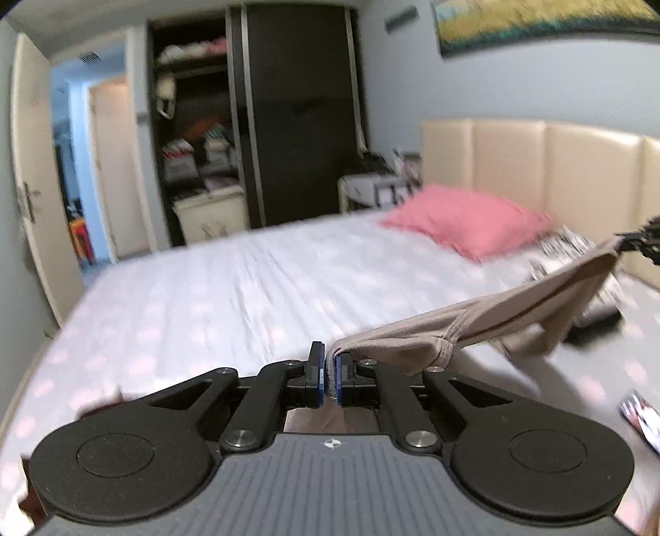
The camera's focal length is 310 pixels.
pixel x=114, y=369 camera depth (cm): 57
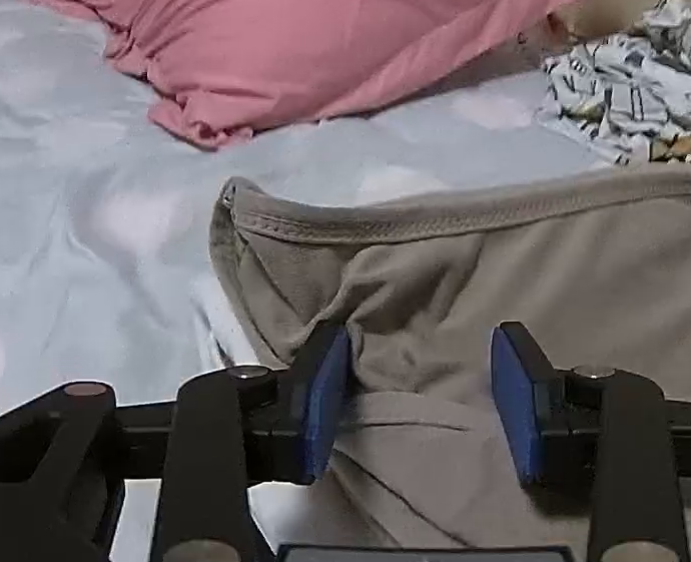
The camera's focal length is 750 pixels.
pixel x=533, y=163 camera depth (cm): 55
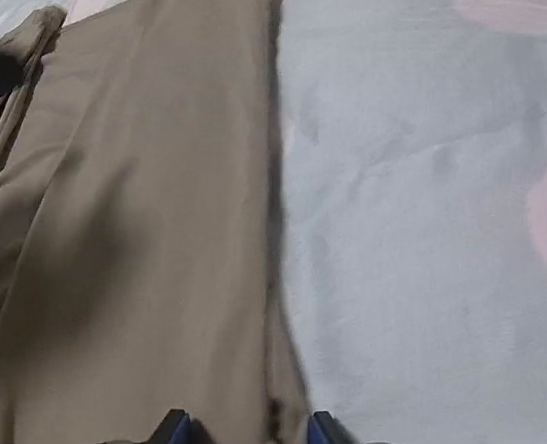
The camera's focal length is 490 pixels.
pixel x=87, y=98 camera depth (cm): 30
